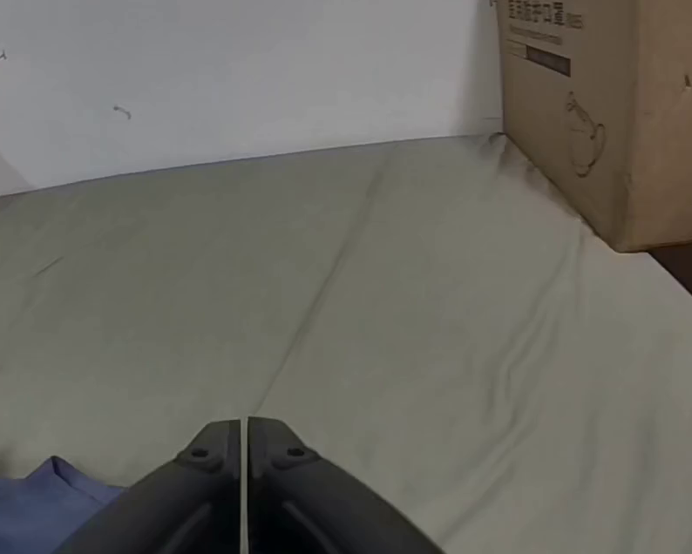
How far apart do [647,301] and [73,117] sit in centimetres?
128.3

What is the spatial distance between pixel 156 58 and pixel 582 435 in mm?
1129

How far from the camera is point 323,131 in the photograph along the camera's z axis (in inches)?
45.19

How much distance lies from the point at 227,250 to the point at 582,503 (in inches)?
22.79

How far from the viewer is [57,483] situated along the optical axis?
1.098 ft

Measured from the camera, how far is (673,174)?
1.863ft

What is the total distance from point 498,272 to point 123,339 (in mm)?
466

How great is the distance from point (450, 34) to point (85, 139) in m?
0.956

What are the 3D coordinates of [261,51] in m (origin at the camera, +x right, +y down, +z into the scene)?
(-0.182, -0.517, 1.045)

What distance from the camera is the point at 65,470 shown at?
34.9 cm

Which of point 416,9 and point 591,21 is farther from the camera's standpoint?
point 416,9

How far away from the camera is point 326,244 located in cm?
71.9

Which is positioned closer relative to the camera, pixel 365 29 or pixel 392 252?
pixel 392 252

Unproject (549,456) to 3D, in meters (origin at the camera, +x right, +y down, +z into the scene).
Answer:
(0.168, 0.145, 0.371)

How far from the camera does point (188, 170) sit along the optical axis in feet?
3.676

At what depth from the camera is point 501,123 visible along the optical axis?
1138 mm

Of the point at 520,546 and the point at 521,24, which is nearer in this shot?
the point at 520,546

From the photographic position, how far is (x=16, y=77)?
103.1 centimetres

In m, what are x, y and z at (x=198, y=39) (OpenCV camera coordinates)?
(-0.329, -0.553, 1.021)

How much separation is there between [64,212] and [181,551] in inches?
43.17

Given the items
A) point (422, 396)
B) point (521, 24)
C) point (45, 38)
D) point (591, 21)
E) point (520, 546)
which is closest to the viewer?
point (520, 546)

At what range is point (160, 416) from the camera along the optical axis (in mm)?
435

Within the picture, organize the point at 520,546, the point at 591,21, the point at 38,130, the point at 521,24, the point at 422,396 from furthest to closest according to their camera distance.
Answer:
the point at 38,130 > the point at 521,24 > the point at 591,21 > the point at 422,396 > the point at 520,546
